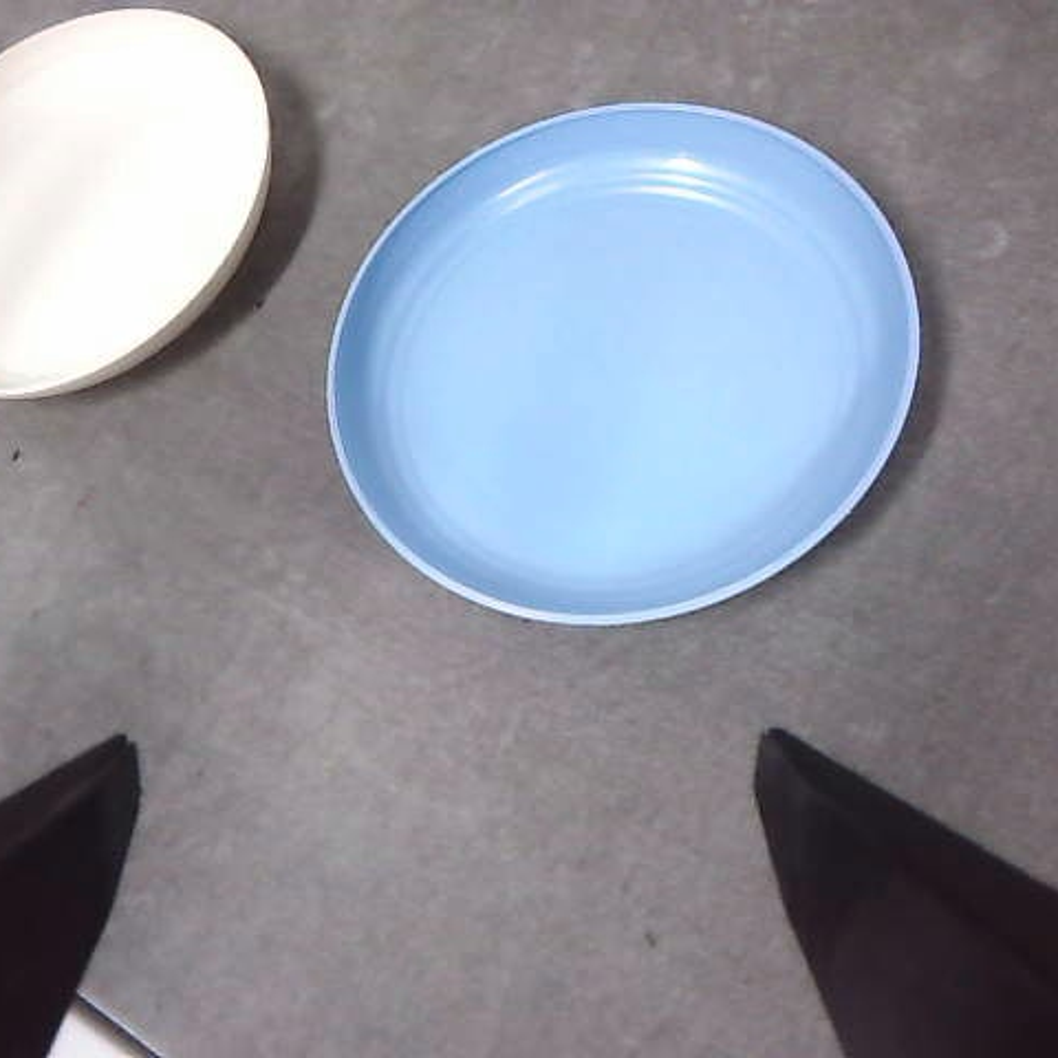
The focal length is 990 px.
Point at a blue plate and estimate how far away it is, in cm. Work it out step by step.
Position in the image: (627, 360)
Opposite edges: (329, 364), (920, 364)
Size in the image = 920 - 329 = 591 px
Real size ~ 19.9 cm
Depth = focal length * real size / size in the image = 990 * 19.9 / 591 = 33.3 cm
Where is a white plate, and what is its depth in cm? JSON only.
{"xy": [67, 199], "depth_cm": 46.4}
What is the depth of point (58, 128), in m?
0.478
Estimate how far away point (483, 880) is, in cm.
31.5
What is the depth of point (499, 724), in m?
0.332
